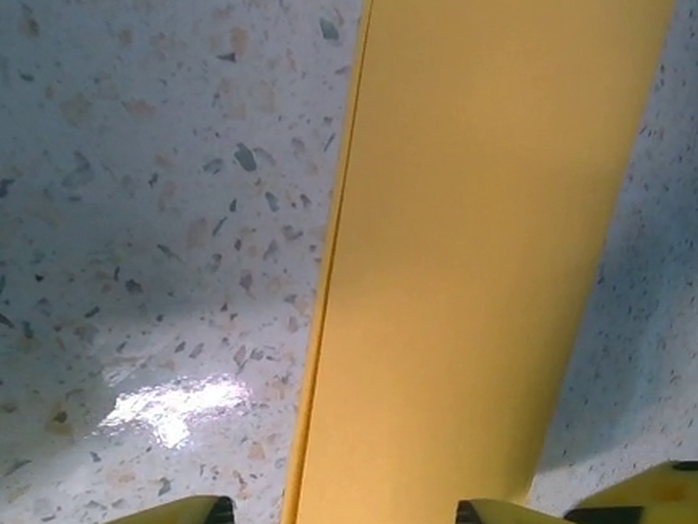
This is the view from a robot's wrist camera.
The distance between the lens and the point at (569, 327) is 18.8 cm.
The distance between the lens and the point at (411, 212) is 13.3 cm.
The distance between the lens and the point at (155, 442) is 10.9 cm.
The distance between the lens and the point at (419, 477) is 16.0 cm.
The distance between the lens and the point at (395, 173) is 12.8 cm.
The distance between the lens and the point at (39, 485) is 9.8 cm.
